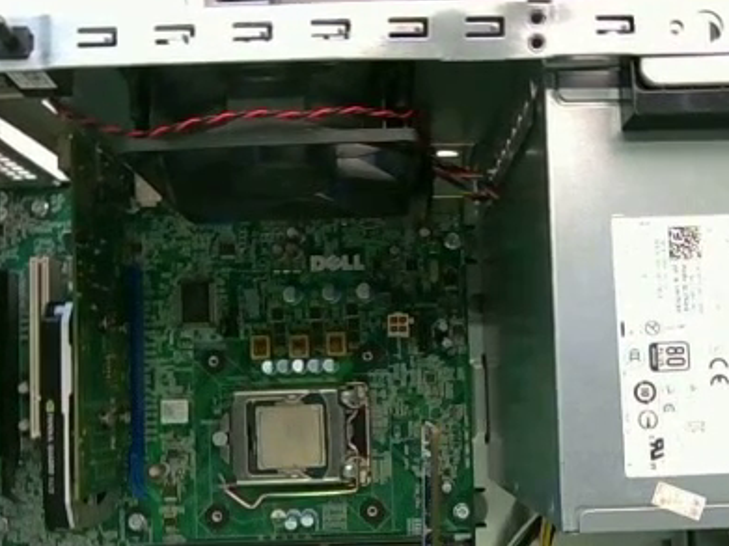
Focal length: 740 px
For the processor socket, is its width over 0.1 meters? True or false?

false

If I'm looking through this camera, how far away is the motherboard, in m?

It's about 0.358 meters away.

How far back from the lens is the processor socket, in m?

Roughly 0.354 meters from the viewpoint.

Can u tell how long the processor socket is
Use m.

Around 0.066 meters, longest side.

